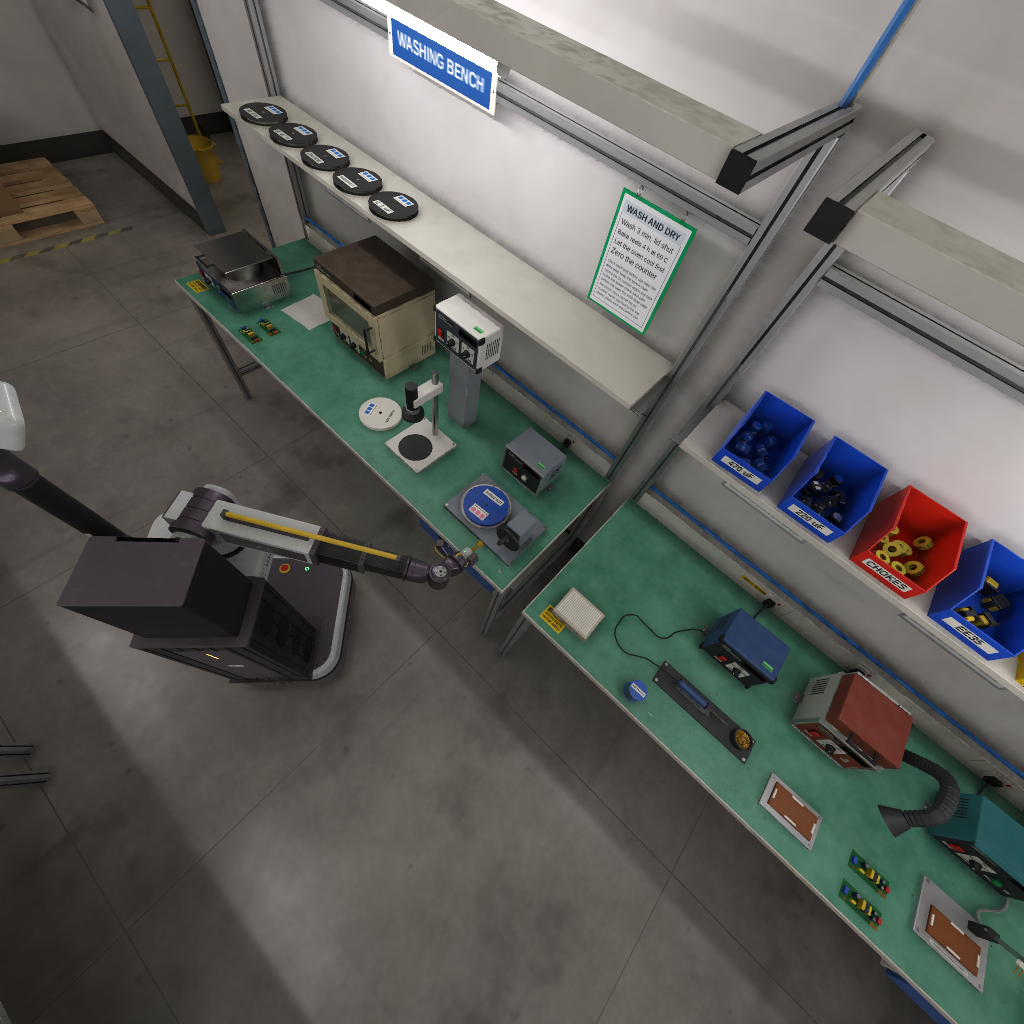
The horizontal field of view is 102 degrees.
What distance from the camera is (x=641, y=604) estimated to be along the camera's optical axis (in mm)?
1559

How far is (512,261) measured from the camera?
1.475 metres

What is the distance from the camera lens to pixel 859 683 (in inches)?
52.11

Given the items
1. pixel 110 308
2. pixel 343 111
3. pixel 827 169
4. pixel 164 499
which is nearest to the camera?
pixel 827 169

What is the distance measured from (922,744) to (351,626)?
2376mm

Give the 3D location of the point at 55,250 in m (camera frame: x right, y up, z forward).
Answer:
(-3.401, 1.948, 3.087)

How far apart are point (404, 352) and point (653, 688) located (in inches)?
66.83

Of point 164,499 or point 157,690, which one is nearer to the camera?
point 157,690

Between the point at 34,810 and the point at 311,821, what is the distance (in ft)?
3.396

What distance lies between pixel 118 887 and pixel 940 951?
270.6 centimetres

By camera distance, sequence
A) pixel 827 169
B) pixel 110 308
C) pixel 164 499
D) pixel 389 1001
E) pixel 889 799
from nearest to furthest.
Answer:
1. pixel 827 169
2. pixel 889 799
3. pixel 389 1001
4. pixel 164 499
5. pixel 110 308

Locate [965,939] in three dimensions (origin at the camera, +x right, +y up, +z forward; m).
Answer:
(1.299, -1.224, 1.187)

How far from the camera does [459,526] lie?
5.249ft

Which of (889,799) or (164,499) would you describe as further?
(164,499)

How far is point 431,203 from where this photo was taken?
158.1 cm

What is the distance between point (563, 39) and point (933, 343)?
0.926 meters

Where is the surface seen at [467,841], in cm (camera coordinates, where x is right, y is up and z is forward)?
(-19.0, -140.7, 176.9)

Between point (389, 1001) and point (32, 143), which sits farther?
point (32, 143)

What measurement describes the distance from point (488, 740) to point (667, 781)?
2.916ft

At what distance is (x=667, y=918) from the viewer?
68.79 inches

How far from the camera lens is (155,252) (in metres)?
3.245

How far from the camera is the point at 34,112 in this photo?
3359 millimetres

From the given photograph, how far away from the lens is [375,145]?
5.440ft
